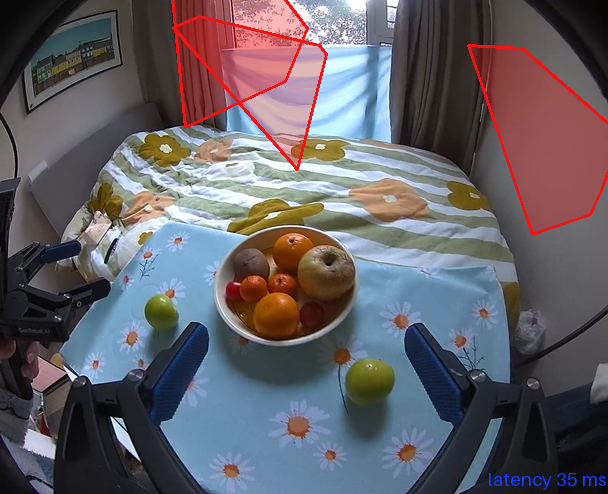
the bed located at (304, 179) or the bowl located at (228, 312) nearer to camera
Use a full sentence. Of the bed located at (304, 179) and the bowl located at (228, 312), the lower depth value goes to the bowl.
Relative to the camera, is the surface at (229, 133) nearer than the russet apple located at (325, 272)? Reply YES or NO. NO
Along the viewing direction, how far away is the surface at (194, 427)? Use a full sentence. The distance between the lens and the surface at (194, 427) is 205 mm.
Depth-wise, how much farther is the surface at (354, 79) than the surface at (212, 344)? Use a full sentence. The surface at (354, 79) is farther from the camera than the surface at (212, 344) by 792 mm.
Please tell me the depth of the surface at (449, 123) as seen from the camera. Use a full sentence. The range from the camera to the surface at (449, 123) is 982 mm.
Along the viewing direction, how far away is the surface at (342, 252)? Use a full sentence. From where the picture was taken, the surface at (342, 252) is about 294 mm away.
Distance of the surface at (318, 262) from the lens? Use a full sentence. In camera coordinates, the surface at (318, 262) has a depth of 277 mm.
